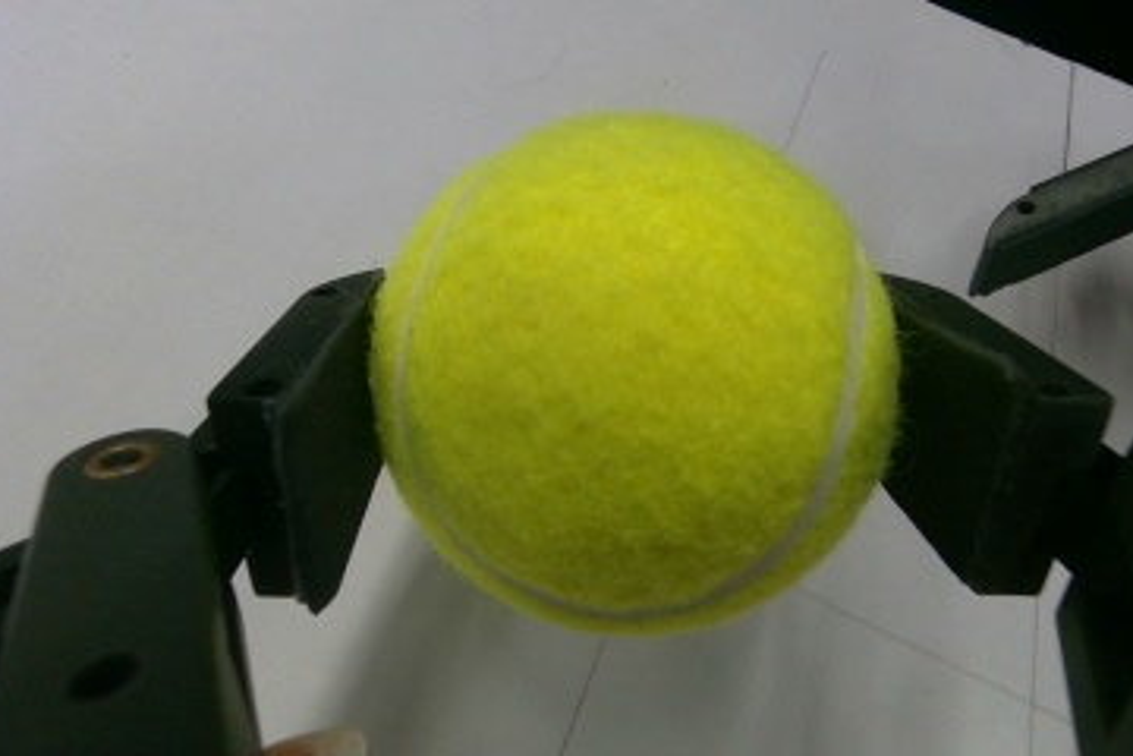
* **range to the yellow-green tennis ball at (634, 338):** 3.0 inches
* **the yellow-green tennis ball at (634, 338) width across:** 2.6 inches
